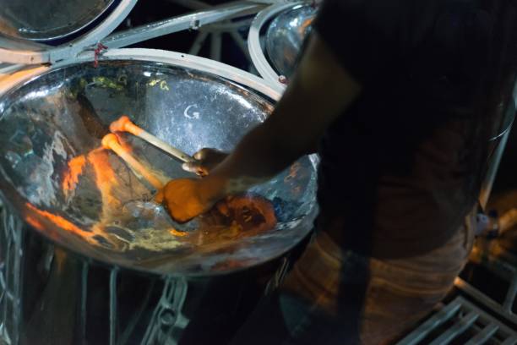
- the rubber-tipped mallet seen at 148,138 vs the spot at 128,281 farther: the rubber-tipped mallet seen at 148,138
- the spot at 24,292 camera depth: 1.26 m
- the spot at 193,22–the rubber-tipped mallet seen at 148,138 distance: 0.42 m
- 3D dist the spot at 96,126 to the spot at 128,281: 0.38 m
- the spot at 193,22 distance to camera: 1.79 m
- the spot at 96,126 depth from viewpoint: 1.47 m
